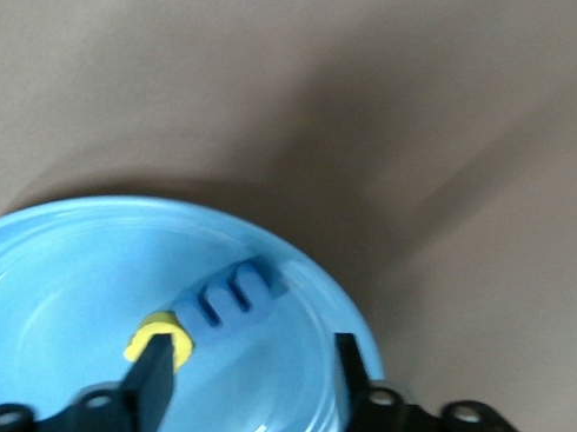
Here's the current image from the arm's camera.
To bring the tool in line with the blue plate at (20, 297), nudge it left.
